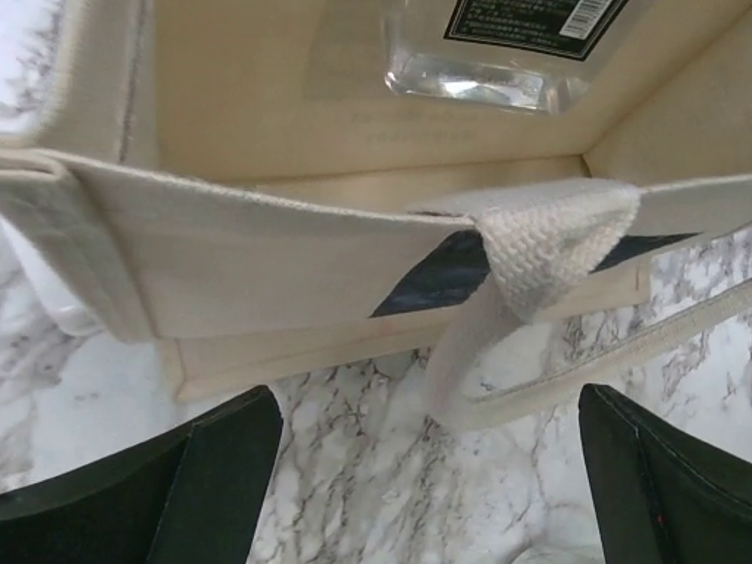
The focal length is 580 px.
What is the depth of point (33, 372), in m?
0.316
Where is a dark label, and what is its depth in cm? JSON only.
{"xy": [536, 9], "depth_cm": 17.0}
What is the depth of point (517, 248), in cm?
10.4
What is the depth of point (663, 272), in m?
0.489
